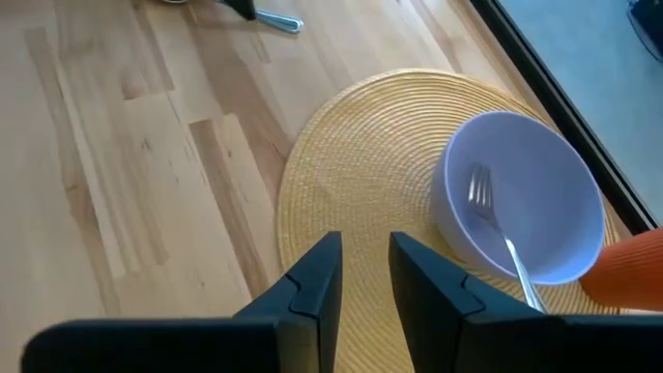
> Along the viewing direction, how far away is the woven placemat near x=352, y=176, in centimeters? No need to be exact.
32 centimeters
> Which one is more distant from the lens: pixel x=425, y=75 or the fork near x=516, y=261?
pixel x=425, y=75
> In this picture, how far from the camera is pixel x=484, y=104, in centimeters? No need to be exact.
39 centimeters
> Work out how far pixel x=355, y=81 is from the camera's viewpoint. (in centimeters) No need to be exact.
36 centimeters
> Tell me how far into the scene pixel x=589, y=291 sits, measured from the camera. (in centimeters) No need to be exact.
33 centimeters
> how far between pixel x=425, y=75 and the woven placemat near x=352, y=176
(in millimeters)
161 millimeters
